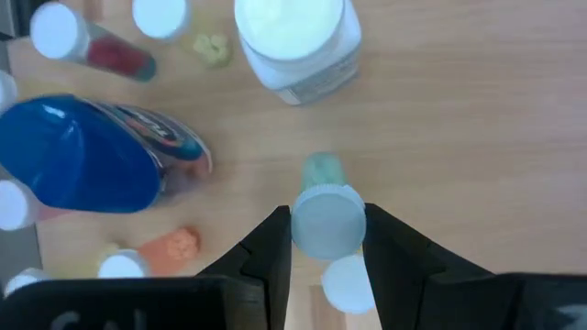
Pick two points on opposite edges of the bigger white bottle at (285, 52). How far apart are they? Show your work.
Physical size ≈ 4.9 cm
Edges: (244, 52), (358, 52)
Apparent size = 358 − 244 = 114 px
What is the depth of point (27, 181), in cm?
11.3
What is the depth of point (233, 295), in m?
0.045
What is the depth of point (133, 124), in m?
0.140
